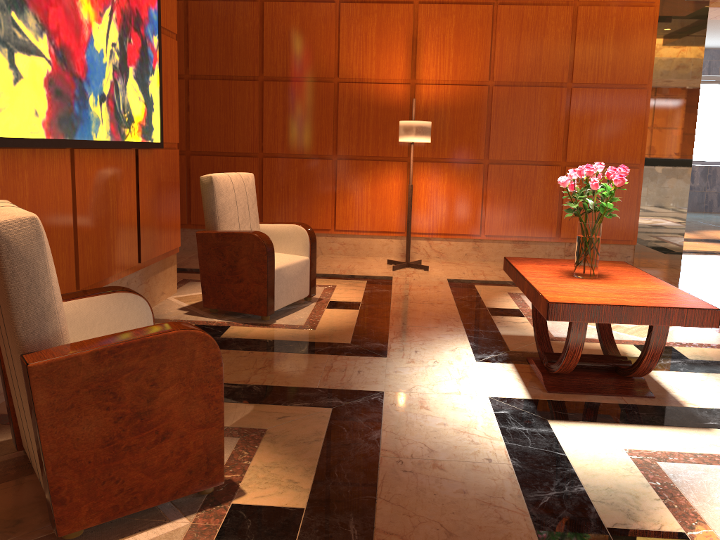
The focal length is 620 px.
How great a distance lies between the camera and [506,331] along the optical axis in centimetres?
411

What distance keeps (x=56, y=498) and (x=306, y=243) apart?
9.93 ft

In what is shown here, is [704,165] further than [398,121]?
Yes

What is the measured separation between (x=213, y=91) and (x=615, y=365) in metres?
4.99

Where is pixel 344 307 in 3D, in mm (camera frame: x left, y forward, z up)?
(112, 4612, -463)

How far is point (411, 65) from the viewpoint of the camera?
6.47 metres

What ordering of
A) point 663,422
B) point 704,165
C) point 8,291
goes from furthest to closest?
point 704,165 → point 663,422 → point 8,291

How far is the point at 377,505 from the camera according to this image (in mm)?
2059

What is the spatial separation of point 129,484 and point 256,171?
16.7 feet

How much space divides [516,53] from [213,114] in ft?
10.6

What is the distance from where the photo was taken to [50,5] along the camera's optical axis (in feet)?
9.40

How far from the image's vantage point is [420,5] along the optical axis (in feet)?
20.9

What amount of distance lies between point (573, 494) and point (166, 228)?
338 cm

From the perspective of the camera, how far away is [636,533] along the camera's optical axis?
195cm

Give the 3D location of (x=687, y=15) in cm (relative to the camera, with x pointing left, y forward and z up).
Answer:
(-328, 624, 230)

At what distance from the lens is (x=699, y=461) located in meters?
2.42

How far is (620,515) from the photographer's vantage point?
2.04 m

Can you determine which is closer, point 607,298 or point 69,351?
point 69,351

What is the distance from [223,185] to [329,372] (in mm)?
1727

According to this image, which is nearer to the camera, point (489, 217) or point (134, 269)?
point (134, 269)

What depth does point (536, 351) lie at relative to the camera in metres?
3.70

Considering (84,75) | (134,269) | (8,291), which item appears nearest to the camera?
(8,291)

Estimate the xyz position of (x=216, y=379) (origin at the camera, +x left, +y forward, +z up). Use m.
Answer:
(0.46, 2.01, -0.43)
